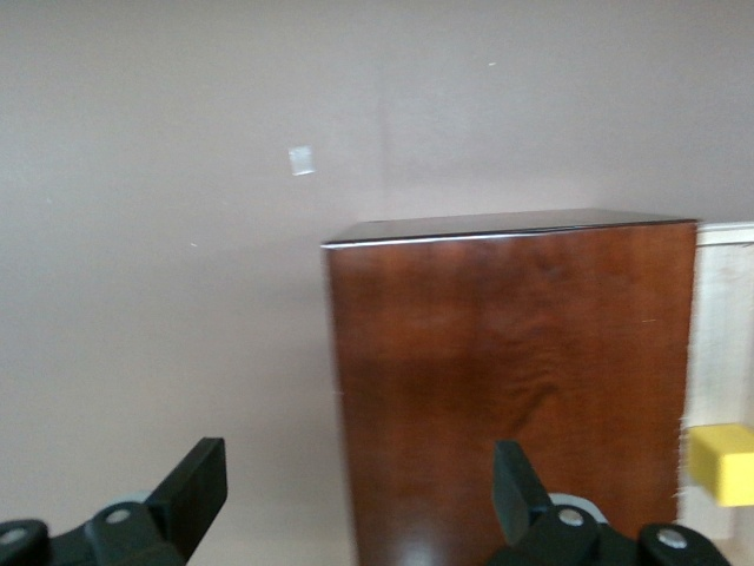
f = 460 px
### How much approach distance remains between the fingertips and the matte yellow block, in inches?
Estimated 8.5 inches.

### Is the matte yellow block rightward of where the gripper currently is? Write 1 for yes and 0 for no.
1

